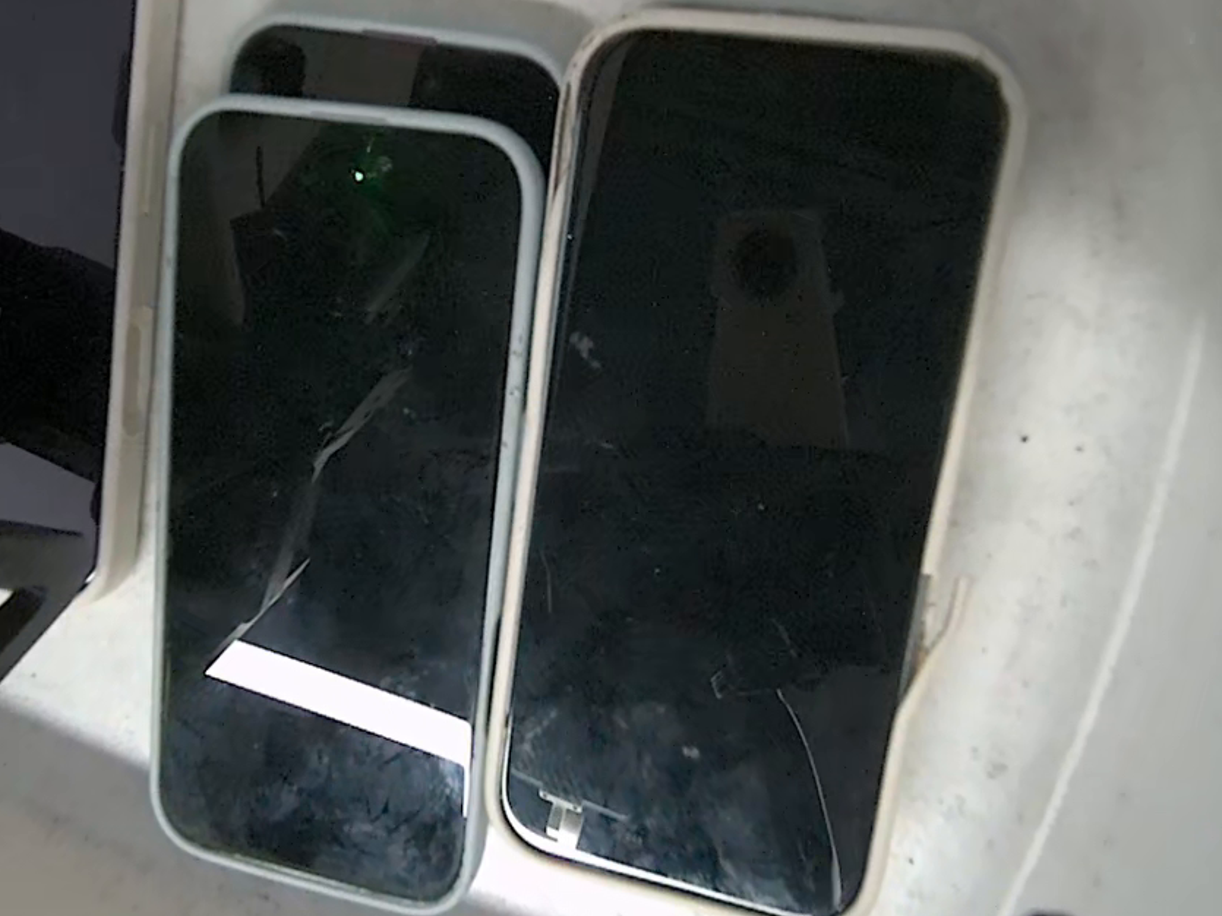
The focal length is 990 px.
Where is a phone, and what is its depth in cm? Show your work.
Location: (347, 220)
Edge pixels: (289, 881), (365, 106)
Apparent span = √((365 − 289)² + (881 − 106)²) = 779 px
Physical span ≈ 15.2 cm
Distance = focal length × physical span ÷ apparent span = 990 × 15.2 ÷ 779 = 19.3 cm
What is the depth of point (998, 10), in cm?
17.6
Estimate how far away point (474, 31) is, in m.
0.198
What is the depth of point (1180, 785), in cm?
15.4
